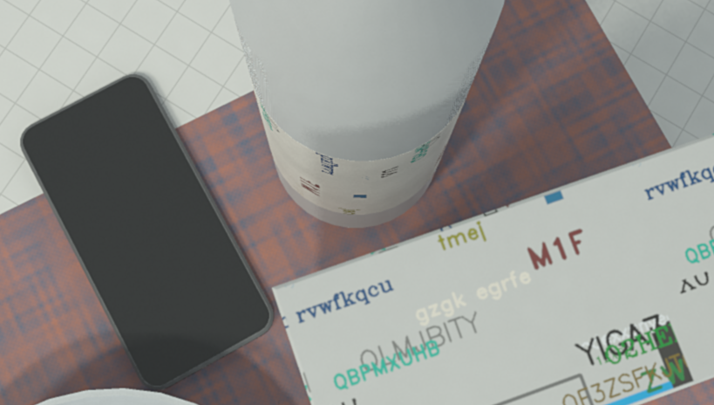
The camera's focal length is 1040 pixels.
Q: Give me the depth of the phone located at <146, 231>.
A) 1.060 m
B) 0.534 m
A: B)
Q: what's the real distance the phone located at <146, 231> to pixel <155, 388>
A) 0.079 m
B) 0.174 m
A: A)
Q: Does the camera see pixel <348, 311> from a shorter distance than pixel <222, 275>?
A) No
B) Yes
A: B)
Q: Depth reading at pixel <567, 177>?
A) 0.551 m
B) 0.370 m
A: A)
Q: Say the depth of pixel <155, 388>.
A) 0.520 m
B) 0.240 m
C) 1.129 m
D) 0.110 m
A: A)
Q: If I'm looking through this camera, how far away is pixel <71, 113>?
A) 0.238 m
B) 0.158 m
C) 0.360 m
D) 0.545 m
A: D)
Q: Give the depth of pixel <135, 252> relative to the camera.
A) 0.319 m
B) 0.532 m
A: B)
